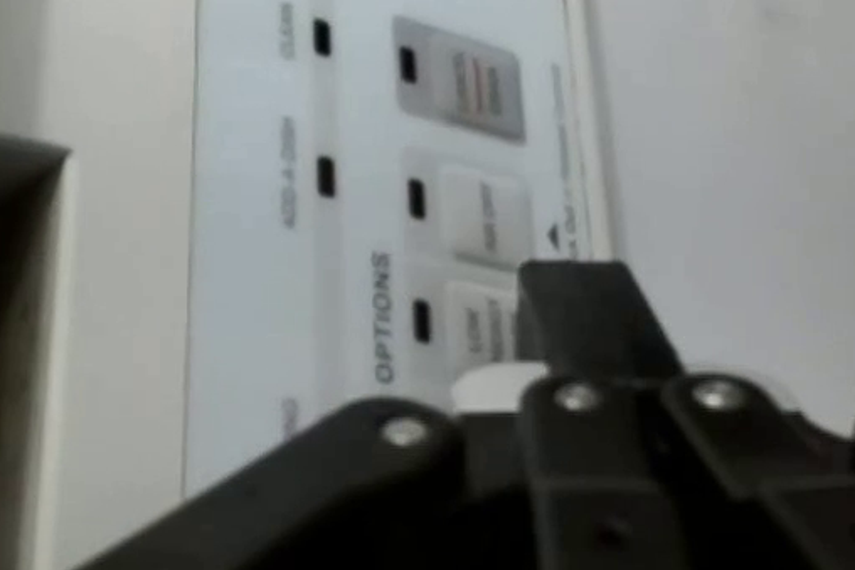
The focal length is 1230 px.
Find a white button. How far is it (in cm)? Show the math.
Pixel: (487, 227)
Endpoints: (484, 174), (484, 263)
Apparent span = 263 - 174 = 89 px
Actual span ~ 1.4 cm
Distance from the camera = focal length * actual span / apparent span = 1230 * 1.4 / 89 = 19.3 cm
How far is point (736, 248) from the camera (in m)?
0.251
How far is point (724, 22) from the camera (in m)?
0.281
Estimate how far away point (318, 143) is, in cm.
16.9
